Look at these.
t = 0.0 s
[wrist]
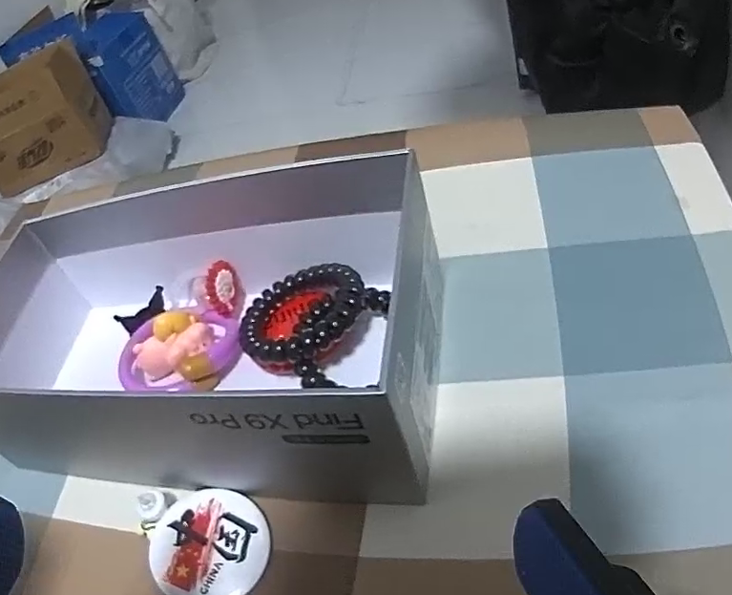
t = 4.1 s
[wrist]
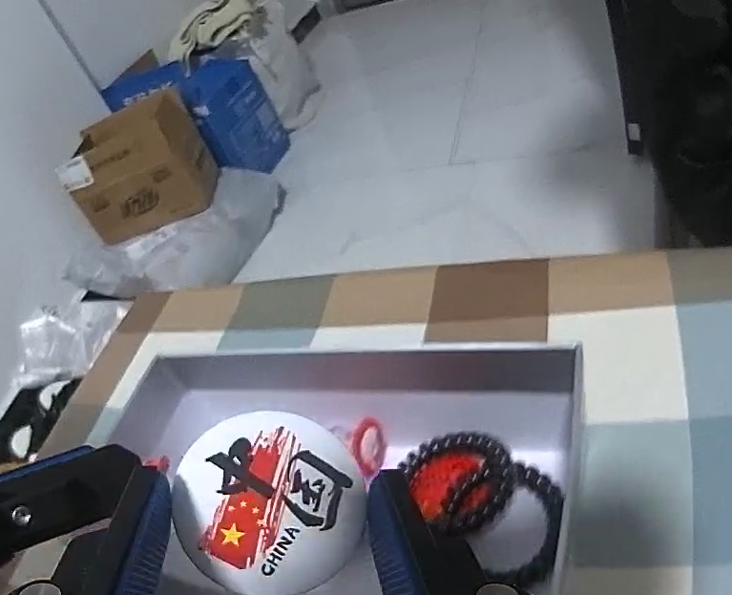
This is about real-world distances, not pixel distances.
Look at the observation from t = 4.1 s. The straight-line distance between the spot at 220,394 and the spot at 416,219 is 34.5 inches.
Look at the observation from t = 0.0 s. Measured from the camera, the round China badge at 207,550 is 6.7 inches away.
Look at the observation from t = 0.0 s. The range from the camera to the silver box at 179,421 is 6.0 inches.
